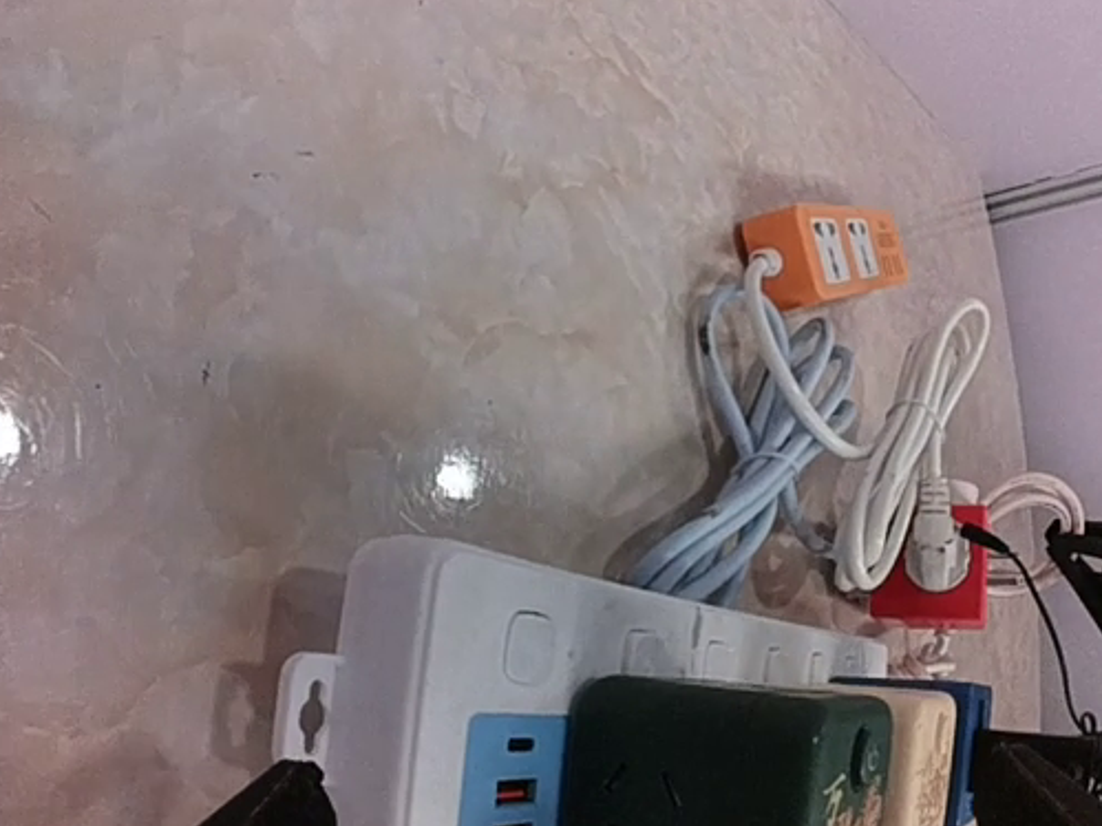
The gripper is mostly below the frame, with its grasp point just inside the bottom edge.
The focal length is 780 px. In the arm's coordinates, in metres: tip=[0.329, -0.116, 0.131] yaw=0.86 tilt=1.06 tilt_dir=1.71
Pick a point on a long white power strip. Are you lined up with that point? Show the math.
Long white power strip: at (433, 714)
Spot straight below the gripper: (415, 753)
Gap right in the picture ≈ 0.003 m
Gap up in the picture ≈ 0.007 m
Picture right, in the arm's axes = (cos(yaw), sin(yaw)) = (cos(0.86), sin(0.86)) = (0.652, 0.758)
Picture up, in the arm's axes = (-sin(yaw), cos(yaw)) = (-0.758, 0.652)
Move = gap right × picture right + gap up × picture up = 0.003 × (0.652, 0.758) + 0.007 × (-0.758, 0.652) = (-0.003, 0.007) m
New position = tip + move = (0.329, -0.116) + (-0.003, 0.007) = (0.326, -0.109) m
Length of the move = √((-0.003)² + 0.007²) = 0.008 m
Lined up (within 0.02 m)? 0.008 < 0.02, so yes
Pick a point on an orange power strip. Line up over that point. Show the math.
Orange power strip: at (842, 252)
Spot straight below the gripper: (415, 753)
Gap right in the picture ≈ 0.265 m
Gap up in the picture ≈ 0.209 m
Picture right, in the arm's axes = (cos(yaw), sin(yaw)) = (cos(0.86), sin(0.86)) = (0.652, 0.758)
Picture up, in the arm's axes = (-sin(yaw), cos(yaw)) = (-0.758, 0.652)
Move = gap right × picture right + gap up × picture up = 0.265 × (0.652, 0.758) + 0.209 × (-0.758, 0.652) = (0.014, 0.337) m
New position = tip + move = (0.329, -0.116) + (0.014, 0.337) = (0.343, 0.221) m
Length of the move = √(0.014² + 0.337²) = 0.337 m
Lined up before moving (within 0.02 m)? 0.337 ≥ 0.02, so no
